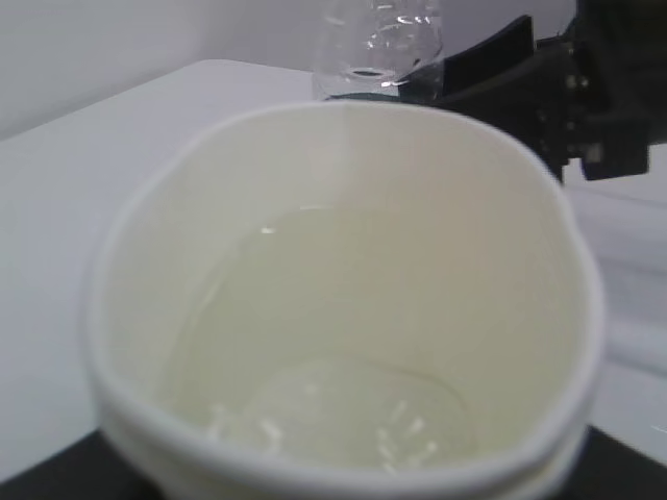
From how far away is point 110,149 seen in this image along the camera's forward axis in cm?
36.7

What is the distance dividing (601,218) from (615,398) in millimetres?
147

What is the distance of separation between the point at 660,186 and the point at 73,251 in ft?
1.204

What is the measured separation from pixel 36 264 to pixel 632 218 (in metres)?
0.332

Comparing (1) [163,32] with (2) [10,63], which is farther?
(1) [163,32]

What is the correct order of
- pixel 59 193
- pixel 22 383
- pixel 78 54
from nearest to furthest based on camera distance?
pixel 22 383, pixel 59 193, pixel 78 54

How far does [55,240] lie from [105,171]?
0.081 meters

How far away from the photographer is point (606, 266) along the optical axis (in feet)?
0.889

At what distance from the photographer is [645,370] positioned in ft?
0.689

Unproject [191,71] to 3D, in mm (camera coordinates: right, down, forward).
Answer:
(-148, -168, 537)

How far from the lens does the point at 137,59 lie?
495mm

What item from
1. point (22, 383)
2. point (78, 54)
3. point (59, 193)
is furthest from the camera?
point (78, 54)

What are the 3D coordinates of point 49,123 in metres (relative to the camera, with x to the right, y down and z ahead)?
(-0.221, -0.085, 0.403)

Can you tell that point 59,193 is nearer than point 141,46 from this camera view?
Yes

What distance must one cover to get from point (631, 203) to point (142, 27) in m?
0.441

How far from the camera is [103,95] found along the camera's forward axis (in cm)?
46.9

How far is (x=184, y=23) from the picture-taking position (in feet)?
1.780

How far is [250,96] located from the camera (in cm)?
48.0

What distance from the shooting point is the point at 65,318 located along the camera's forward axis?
0.221 m

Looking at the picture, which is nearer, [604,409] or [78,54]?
[604,409]

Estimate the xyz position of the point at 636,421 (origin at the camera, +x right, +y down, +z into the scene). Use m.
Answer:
(0.110, 0.069, 0.188)

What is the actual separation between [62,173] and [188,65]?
0.878 feet

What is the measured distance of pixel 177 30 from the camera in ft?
1.758
